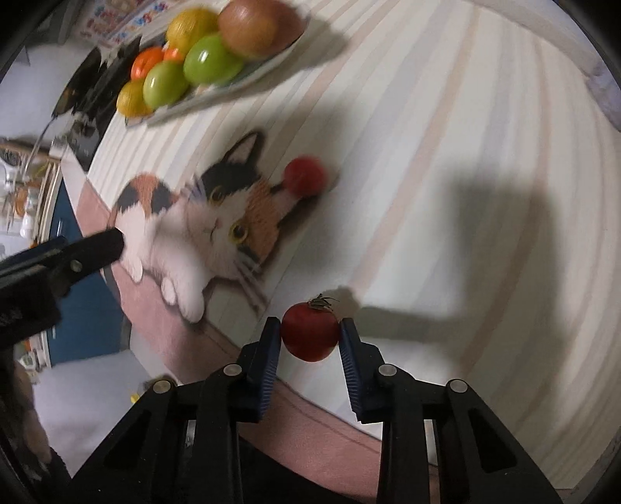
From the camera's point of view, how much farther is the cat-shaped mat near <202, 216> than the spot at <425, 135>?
2.0 inches
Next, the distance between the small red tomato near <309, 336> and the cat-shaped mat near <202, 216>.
5.1 inches
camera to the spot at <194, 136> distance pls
7.5 inches
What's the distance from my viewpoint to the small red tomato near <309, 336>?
4.5 inches
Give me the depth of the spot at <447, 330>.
4.7 inches
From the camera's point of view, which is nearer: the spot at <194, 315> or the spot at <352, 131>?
the spot at <352, 131>
